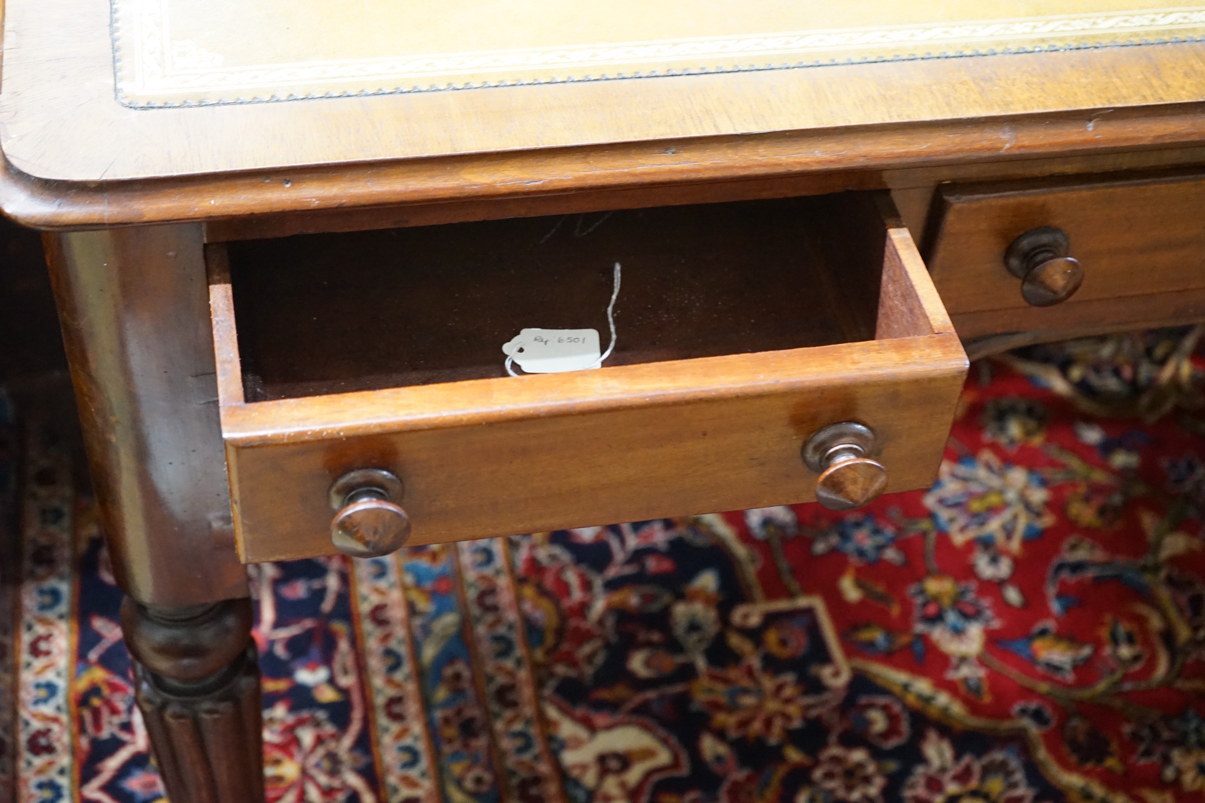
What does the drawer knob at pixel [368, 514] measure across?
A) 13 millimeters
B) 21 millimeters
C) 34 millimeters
C

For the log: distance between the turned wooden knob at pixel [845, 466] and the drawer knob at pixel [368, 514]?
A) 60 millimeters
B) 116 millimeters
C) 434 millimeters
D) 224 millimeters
D

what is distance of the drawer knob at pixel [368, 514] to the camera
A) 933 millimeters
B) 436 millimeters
A

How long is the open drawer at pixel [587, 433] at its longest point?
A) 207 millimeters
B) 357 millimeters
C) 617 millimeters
B

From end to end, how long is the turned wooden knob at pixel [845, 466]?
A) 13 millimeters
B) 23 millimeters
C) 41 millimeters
C

